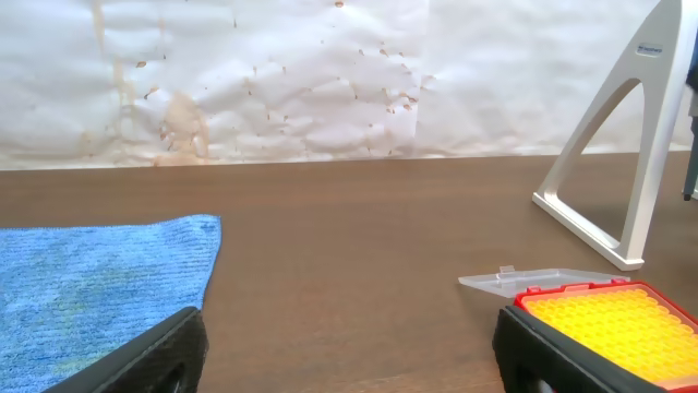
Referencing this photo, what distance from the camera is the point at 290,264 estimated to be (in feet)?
1.249

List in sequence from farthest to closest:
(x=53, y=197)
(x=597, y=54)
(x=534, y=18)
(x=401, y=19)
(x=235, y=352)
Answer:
(x=597, y=54) → (x=534, y=18) → (x=401, y=19) → (x=53, y=197) → (x=235, y=352)

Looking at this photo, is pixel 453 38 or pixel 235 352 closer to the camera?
pixel 235 352

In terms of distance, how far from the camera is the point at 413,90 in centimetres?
60.0

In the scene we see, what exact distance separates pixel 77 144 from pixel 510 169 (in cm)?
71.4

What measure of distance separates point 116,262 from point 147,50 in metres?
0.311

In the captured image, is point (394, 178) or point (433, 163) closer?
point (394, 178)

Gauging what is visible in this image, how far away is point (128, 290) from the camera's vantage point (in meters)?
0.331

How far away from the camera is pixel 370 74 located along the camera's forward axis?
576 mm

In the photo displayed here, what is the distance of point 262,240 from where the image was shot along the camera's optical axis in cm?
41.5

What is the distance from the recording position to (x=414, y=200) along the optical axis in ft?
1.693

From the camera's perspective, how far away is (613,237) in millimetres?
457

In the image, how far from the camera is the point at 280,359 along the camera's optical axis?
28.1cm

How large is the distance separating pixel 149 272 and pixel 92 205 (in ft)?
0.599

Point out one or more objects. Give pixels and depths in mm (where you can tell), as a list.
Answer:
- tip box (611, 329): 252 mm
- stand (633, 164)
- cloth (104, 274): 348 mm
- lid (534, 280): 375 mm

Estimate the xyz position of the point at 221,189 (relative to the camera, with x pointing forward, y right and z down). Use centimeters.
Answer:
(51.7, -17.4, -1.2)

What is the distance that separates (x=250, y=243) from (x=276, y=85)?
0.273m

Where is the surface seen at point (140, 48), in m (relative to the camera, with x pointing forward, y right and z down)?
(0.497, -0.284, -0.211)
